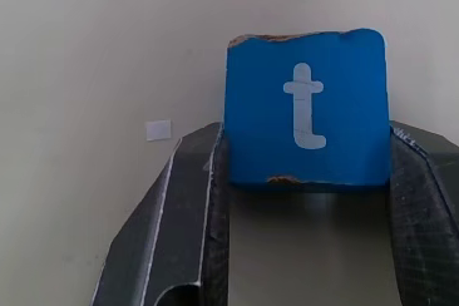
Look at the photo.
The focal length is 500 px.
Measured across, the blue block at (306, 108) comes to three centimetres.
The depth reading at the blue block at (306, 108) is ten centimetres.
